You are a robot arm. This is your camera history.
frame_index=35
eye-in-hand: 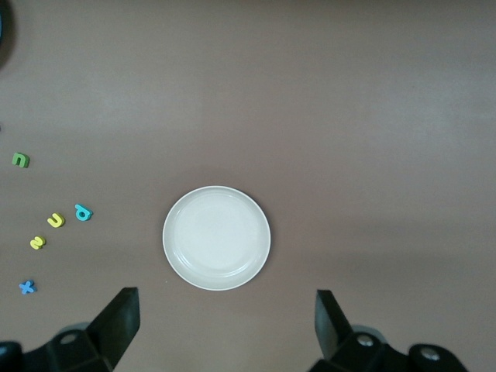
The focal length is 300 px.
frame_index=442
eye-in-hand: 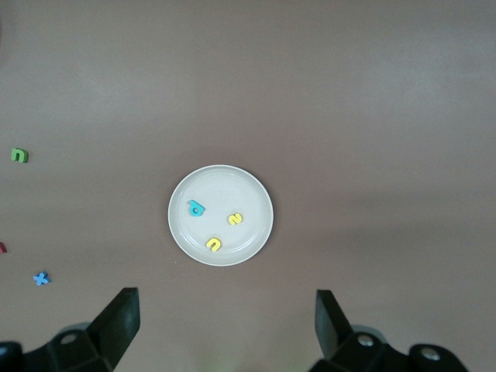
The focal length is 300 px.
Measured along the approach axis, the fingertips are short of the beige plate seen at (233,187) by 414 mm.
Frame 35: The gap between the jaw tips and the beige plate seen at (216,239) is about 410 mm.
